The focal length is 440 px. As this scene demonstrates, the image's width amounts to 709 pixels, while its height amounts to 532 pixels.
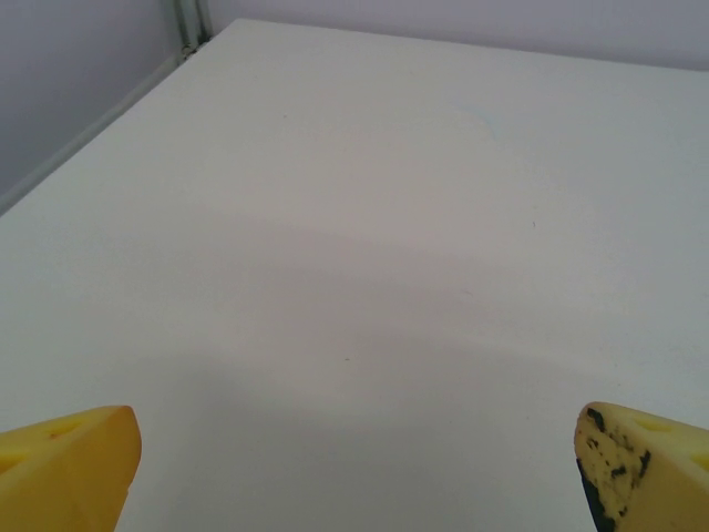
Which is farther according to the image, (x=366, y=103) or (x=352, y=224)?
(x=366, y=103)

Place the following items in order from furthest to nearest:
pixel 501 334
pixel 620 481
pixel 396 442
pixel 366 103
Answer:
1. pixel 366 103
2. pixel 501 334
3. pixel 396 442
4. pixel 620 481

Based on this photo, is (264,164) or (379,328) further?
(264,164)

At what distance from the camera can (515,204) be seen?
0.247 metres

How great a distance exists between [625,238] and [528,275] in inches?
2.55

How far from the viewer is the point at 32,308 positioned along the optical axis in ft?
0.648

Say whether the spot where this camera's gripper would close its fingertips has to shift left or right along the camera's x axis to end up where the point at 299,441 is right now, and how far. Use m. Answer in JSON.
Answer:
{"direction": "left", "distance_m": 0.021}

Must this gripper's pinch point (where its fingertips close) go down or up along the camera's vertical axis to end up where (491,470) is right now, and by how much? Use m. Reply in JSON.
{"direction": "down", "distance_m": 0.038}

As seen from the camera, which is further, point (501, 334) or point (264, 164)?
point (264, 164)

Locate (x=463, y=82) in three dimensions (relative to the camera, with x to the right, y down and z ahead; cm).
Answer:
(9.1, -14.7, 34.7)

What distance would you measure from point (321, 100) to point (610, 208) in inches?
8.24

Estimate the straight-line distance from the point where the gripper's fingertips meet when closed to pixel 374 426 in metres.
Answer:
0.074

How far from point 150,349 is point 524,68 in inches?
14.14

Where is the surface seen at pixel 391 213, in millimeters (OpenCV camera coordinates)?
(23, -29, 242)

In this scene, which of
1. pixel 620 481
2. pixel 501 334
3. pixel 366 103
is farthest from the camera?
pixel 366 103

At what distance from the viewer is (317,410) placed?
167mm

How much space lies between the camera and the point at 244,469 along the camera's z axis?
0.499 feet

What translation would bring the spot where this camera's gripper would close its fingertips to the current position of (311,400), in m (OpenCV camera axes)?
(-0.017, 0.018, 0.076)

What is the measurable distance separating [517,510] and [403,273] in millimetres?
108

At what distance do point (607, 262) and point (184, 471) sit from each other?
0.214 meters

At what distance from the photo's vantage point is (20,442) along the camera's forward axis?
74 mm

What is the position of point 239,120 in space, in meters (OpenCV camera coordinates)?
(-0.078, -0.103, 0.307)

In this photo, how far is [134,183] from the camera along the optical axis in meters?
0.259

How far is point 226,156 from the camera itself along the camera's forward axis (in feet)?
0.907

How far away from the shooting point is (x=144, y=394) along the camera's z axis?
17.0 cm

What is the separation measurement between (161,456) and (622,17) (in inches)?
17.90

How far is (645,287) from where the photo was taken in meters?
0.208
